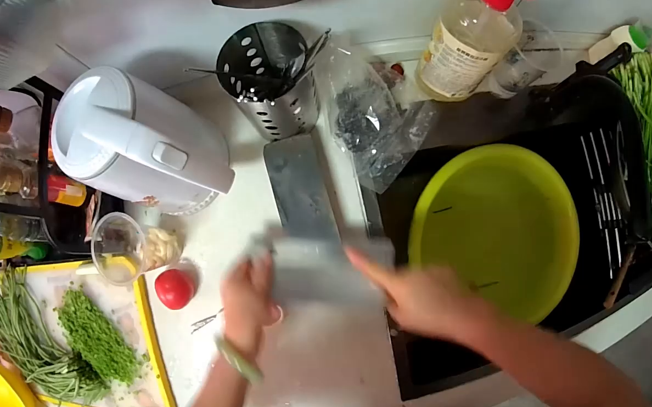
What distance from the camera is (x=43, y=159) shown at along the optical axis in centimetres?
29.1

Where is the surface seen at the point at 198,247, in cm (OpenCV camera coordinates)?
(-19.1, 6.8, 47.9)

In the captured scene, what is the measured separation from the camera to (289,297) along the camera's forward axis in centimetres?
44.6

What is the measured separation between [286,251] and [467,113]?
38.5cm

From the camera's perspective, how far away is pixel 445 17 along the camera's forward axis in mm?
326

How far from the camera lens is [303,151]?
450 mm

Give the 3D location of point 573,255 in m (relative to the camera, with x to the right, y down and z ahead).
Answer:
(0.478, 0.108, 0.519)

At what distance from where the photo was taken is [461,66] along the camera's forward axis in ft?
1.219

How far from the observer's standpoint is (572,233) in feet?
1.706

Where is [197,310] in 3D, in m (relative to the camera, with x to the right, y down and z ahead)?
(-0.196, 0.164, 0.471)

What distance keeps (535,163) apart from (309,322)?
0.475 m

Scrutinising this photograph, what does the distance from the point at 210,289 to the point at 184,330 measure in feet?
0.295

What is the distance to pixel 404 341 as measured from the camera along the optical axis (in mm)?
452

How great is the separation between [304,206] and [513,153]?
377 mm

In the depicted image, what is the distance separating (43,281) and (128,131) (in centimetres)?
47.7

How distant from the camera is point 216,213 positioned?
48.2 centimetres

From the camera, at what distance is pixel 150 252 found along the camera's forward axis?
0.438 m
